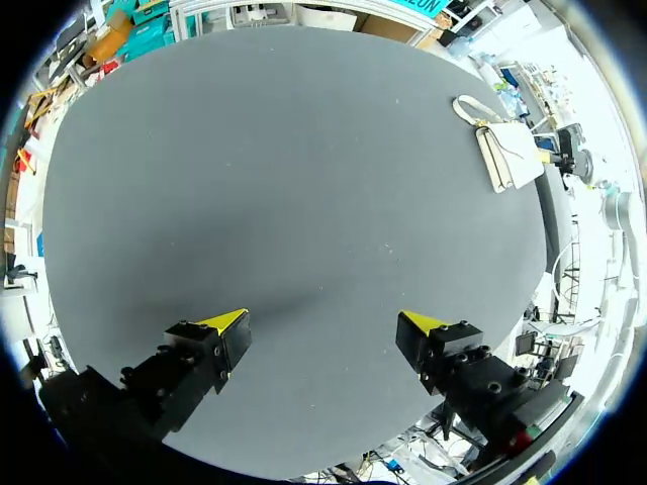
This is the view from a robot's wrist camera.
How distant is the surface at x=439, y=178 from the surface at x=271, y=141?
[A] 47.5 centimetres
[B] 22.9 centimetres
[B]
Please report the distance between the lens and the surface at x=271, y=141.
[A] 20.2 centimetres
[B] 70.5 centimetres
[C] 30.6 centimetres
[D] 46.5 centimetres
[A]
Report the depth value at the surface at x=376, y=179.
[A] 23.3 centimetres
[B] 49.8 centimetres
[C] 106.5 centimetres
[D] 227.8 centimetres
[A]
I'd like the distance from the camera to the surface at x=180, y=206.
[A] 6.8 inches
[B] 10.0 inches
[A]
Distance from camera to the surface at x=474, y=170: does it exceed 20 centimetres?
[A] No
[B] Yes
[B]
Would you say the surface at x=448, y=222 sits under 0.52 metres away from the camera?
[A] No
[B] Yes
[B]
